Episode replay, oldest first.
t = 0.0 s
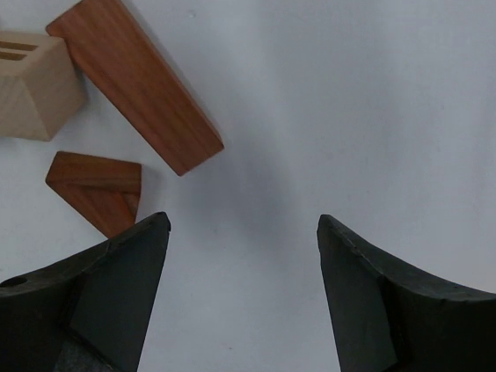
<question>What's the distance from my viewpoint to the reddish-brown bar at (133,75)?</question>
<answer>15.3 cm</answer>
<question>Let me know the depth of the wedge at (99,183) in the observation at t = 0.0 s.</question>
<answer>16.6 cm</answer>
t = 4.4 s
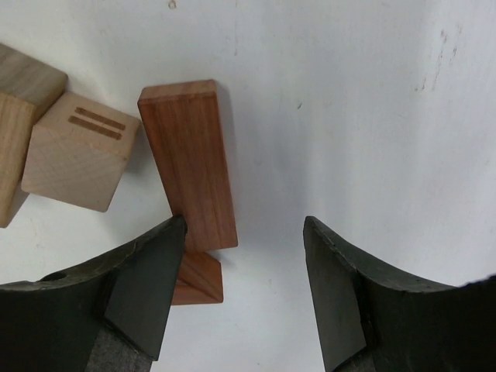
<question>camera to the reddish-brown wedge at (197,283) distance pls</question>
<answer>16.7 cm</answer>
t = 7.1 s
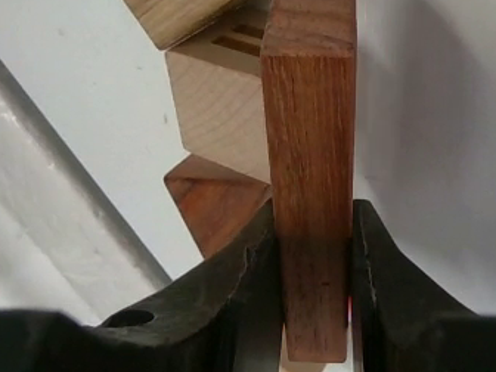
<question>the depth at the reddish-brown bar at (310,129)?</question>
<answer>9.7 cm</answer>
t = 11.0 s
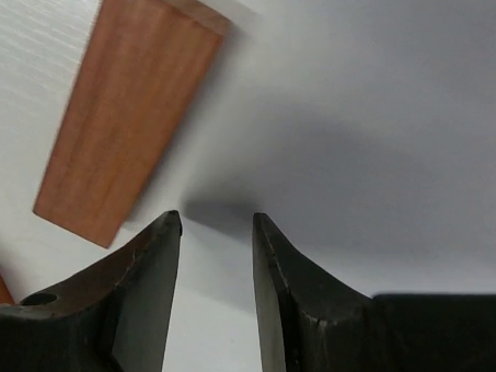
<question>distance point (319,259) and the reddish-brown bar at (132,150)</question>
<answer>8.0 cm</answer>
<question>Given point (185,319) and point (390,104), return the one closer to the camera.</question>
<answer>point (390,104)</answer>
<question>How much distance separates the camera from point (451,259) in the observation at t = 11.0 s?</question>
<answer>15.4 cm</answer>
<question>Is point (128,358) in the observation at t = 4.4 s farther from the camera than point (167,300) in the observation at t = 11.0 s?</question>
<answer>no</answer>
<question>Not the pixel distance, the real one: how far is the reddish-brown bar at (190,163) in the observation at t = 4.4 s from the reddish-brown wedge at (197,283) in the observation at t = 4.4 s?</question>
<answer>7.4 cm</answer>
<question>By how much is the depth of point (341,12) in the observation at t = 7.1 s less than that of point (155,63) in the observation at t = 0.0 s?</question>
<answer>5.8 cm</answer>
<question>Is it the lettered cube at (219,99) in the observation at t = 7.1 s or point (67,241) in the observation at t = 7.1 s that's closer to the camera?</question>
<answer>the lettered cube at (219,99) in the observation at t = 7.1 s</answer>
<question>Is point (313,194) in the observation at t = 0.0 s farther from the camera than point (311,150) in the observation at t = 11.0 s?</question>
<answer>yes</answer>
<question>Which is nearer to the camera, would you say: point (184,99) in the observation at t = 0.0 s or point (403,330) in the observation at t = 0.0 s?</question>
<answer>point (403,330) in the observation at t = 0.0 s</answer>
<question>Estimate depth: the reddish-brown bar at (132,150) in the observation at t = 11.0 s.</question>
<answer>12.3 cm</answer>
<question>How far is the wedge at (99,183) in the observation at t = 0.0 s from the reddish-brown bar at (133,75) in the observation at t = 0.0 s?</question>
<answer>5.4 cm</answer>
